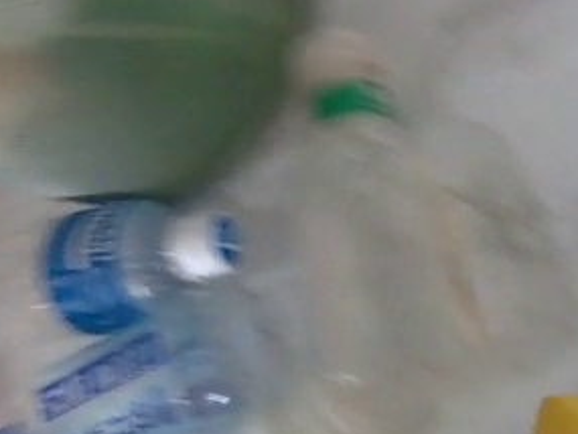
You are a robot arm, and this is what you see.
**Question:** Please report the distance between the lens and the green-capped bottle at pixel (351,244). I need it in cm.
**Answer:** 36.4 centimetres

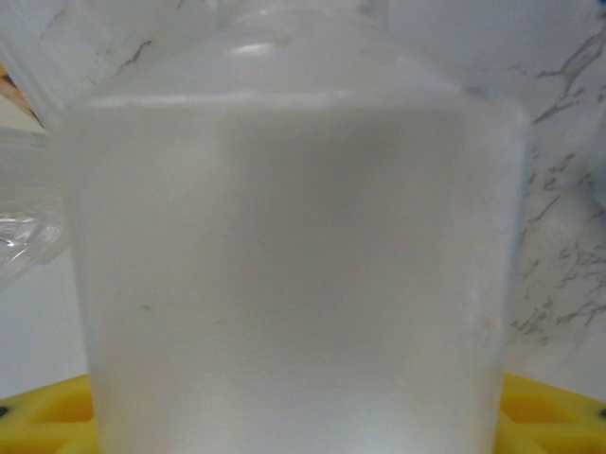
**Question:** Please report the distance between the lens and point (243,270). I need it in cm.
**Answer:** 5.3 centimetres

